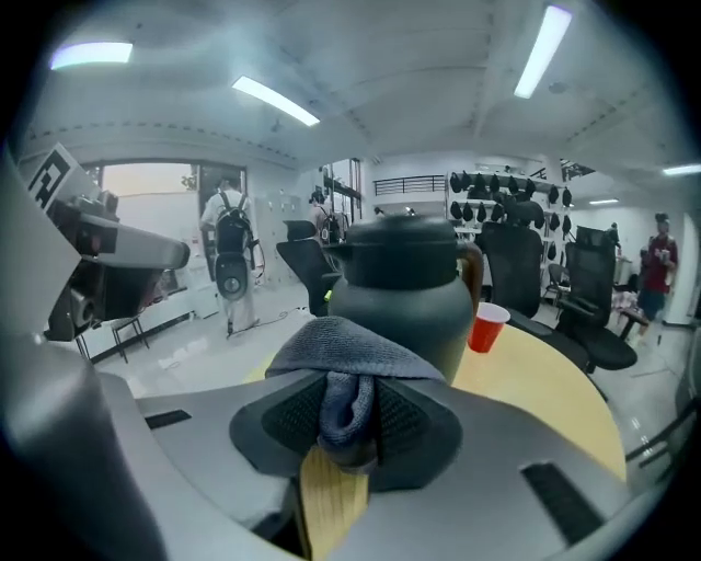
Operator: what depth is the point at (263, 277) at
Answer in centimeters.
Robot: 316.9
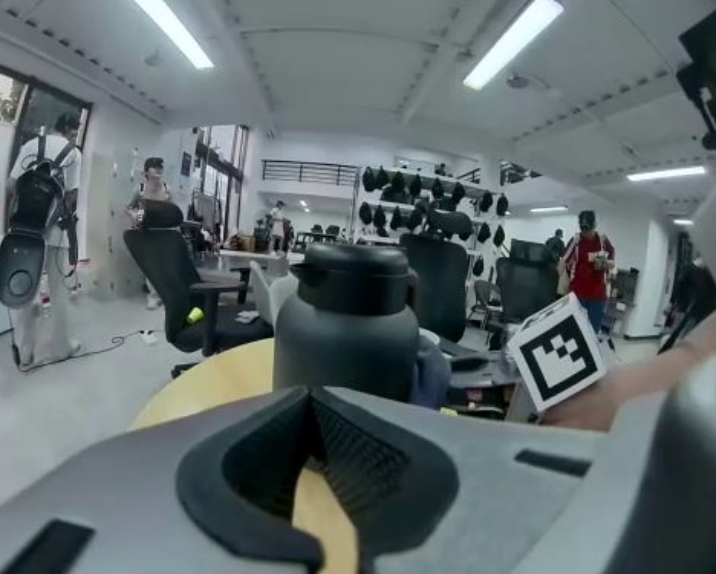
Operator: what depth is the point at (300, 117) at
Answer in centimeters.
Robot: 291.5
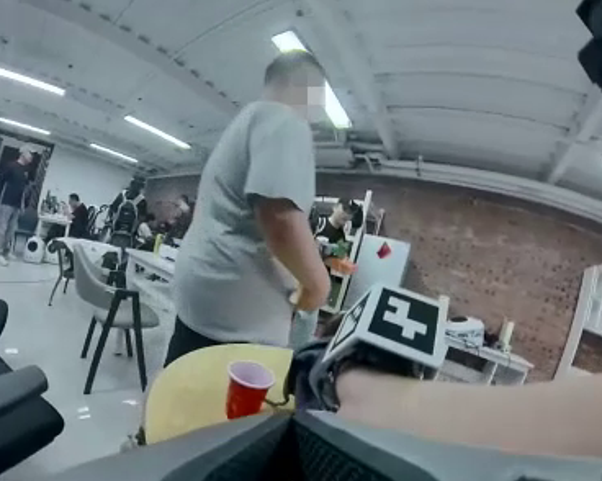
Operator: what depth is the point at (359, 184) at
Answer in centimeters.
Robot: 381.0
